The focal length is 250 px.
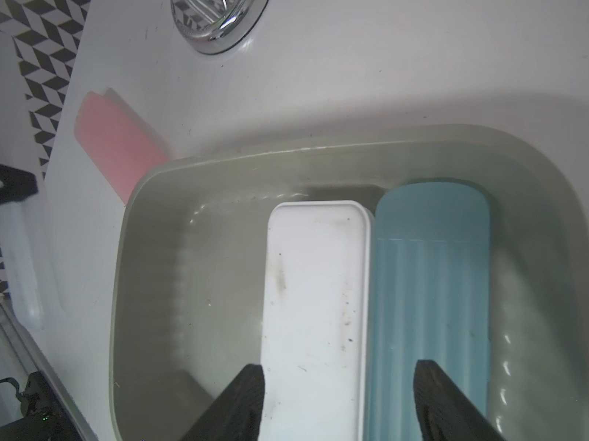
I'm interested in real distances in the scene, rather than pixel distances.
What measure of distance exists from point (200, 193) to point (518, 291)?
0.287 metres

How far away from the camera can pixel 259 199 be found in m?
0.250

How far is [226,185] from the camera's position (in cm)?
25.1

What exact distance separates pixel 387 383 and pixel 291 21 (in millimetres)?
316

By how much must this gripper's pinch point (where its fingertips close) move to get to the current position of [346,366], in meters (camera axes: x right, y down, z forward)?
(0.022, 0.039, 0.071)

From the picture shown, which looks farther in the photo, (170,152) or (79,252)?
(79,252)

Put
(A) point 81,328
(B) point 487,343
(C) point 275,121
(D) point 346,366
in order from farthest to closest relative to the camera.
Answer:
1. (A) point 81,328
2. (C) point 275,121
3. (D) point 346,366
4. (B) point 487,343

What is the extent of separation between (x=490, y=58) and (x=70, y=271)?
0.572 metres

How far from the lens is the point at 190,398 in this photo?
267 mm

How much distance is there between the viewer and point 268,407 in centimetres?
18.7

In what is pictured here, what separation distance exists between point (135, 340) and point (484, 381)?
0.310m

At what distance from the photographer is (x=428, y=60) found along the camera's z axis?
0.192 metres

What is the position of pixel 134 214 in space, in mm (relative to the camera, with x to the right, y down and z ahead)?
(-158, -5, 264)

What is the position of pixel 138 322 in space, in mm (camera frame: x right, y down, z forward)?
(-163, 101, 274)

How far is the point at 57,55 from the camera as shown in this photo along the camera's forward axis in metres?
0.483

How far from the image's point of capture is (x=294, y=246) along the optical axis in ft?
0.630

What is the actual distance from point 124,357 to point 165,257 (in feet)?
0.324

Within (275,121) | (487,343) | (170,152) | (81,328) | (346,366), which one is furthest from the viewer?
(81,328)

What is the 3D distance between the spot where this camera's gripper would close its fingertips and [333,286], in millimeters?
83

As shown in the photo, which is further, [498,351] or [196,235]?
[196,235]

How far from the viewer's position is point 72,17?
1.569 ft

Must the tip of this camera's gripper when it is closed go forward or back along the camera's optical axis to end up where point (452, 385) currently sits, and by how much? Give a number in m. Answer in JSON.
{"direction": "back", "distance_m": 0.026}

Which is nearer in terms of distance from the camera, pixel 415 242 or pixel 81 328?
pixel 415 242

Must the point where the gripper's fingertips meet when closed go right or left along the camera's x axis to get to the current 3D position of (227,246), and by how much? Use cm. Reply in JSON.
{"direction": "left", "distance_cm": 8.1}

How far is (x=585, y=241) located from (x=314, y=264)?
0.468 ft

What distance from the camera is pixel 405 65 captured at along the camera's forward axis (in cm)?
20.0

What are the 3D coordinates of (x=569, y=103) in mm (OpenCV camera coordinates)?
(181, -72, 147)
